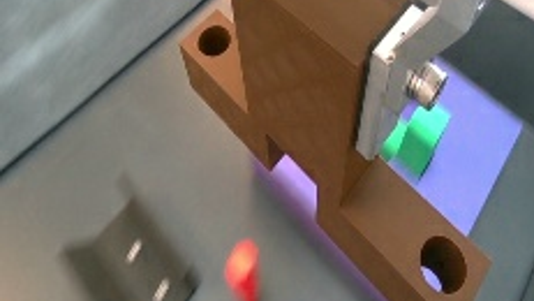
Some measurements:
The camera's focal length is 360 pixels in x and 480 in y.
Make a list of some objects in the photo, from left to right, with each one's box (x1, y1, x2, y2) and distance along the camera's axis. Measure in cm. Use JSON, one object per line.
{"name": "green block", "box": [381, 107, 451, 176], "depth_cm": 36.9}
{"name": "purple sheet", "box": [391, 60, 522, 234], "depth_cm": 42.0}

